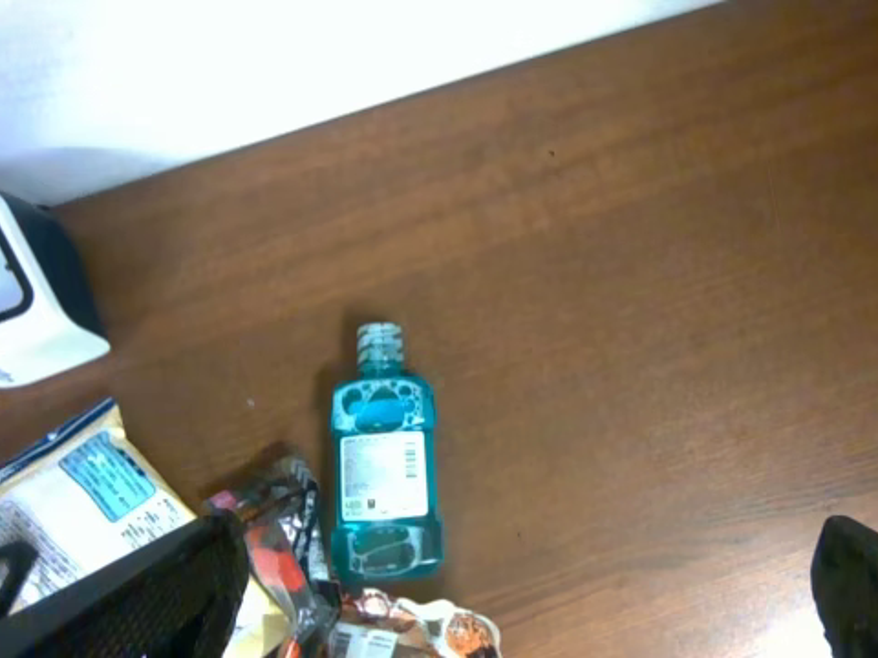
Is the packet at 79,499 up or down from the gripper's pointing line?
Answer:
down
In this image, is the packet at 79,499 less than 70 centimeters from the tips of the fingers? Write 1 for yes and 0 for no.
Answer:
1
